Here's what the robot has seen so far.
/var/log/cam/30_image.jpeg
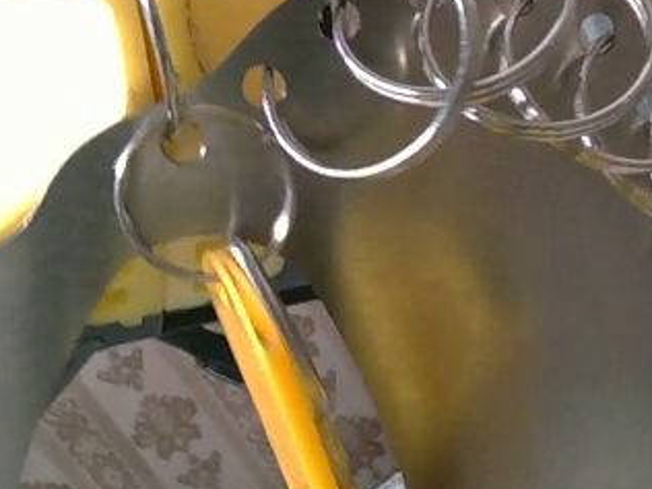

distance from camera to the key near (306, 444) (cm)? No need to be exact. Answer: 7cm from the camera.
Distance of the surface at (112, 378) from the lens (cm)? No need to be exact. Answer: Maybe 77cm.
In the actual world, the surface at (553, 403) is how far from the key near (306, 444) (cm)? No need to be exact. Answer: It's about 4cm.
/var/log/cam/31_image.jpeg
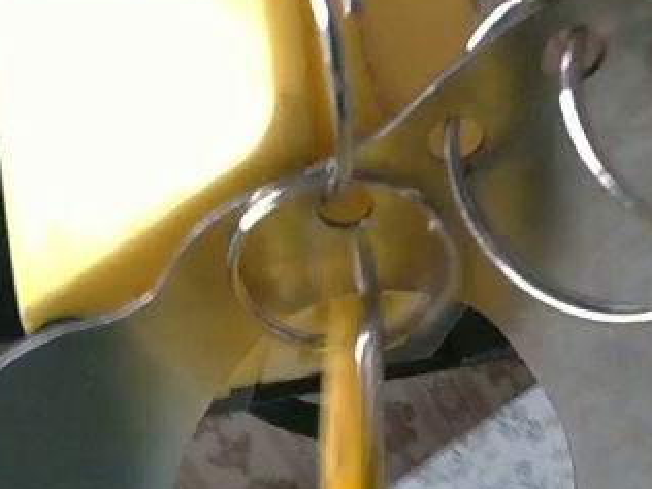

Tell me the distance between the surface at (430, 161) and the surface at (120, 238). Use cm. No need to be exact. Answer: Estimated: 3cm.
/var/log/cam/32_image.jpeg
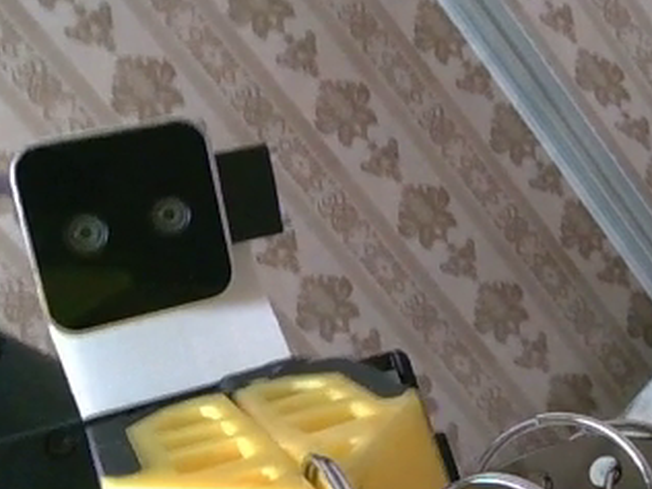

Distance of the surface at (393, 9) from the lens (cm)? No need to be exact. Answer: The camera is 83cm from the surface at (393, 9).
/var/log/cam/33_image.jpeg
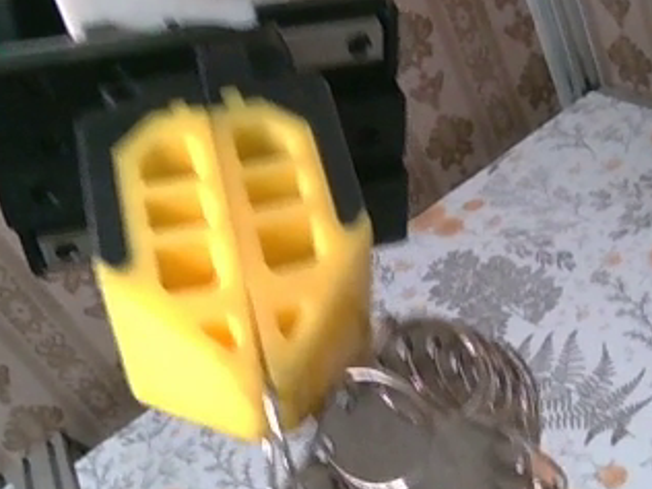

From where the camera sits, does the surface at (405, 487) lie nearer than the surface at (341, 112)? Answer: yes
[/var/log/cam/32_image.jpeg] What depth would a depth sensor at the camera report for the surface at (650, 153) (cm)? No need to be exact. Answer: About 81cm.
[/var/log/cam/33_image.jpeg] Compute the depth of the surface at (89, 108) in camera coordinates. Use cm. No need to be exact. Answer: Maybe 18cm.
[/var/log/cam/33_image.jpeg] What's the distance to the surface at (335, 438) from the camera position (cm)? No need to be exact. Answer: Roughly 15cm from the viewpoint.
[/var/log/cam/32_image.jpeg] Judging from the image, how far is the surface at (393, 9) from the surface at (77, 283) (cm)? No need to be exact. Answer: Around 71cm.
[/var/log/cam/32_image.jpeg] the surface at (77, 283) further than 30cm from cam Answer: no
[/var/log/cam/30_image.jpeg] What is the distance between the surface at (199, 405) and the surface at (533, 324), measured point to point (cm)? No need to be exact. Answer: Roughly 74cm in a straight line.
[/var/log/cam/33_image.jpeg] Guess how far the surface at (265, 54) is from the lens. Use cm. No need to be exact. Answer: That's 17cm.
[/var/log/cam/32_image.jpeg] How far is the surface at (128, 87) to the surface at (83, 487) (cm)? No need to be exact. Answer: That's roughly 63cm.
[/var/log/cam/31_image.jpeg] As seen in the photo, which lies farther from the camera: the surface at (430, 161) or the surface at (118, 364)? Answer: The surface at (118, 364) sits farther back.
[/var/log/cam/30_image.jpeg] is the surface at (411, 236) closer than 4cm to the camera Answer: no
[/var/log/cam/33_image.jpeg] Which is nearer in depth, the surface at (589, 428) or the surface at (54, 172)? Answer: The surface at (54, 172), by the look of it.
